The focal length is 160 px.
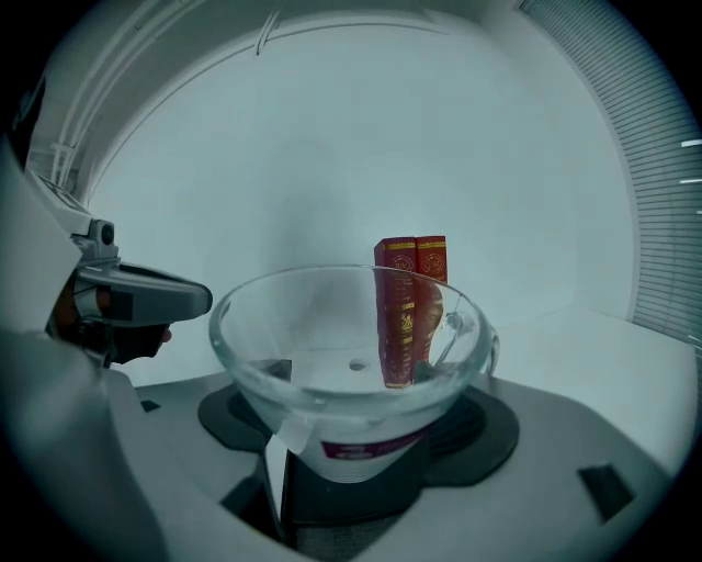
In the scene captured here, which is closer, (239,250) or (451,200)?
(451,200)

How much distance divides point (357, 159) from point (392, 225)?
0.196 meters

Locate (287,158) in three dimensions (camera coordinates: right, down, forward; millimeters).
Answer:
(-172, -330, 375)

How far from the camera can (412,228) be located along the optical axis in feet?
1.275

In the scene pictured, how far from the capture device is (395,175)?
0.372m

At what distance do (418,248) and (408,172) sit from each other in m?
0.271

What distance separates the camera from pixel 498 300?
0.397 meters

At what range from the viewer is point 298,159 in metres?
0.375

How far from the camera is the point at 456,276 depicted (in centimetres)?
39.9

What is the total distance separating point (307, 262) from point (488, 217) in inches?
20.15

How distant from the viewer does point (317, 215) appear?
39.6 centimetres

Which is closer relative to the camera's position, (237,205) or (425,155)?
(425,155)

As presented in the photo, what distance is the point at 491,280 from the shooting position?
0.392 meters

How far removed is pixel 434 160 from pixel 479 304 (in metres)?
0.417

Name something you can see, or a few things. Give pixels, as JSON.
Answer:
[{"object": "cup", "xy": [352, 351]}]

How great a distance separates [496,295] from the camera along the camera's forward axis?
39.7 cm

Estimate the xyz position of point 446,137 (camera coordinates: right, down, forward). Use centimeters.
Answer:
(27.2, -40.5, 34.5)

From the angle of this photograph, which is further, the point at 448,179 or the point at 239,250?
the point at 239,250
